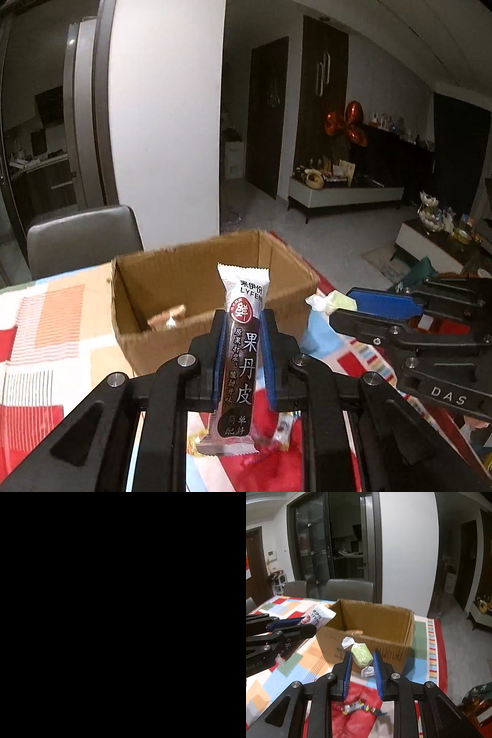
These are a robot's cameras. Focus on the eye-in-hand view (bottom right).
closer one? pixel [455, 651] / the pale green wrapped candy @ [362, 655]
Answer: Closer: the pale green wrapped candy @ [362, 655]
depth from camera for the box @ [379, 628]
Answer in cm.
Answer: Estimated at 37.7 cm.
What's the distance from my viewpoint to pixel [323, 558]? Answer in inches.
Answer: 59.3 in.
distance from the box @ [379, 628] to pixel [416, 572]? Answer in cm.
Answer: ~102.0 cm
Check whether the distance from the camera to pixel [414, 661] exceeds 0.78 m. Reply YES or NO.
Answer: NO
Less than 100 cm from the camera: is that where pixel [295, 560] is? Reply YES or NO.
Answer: NO
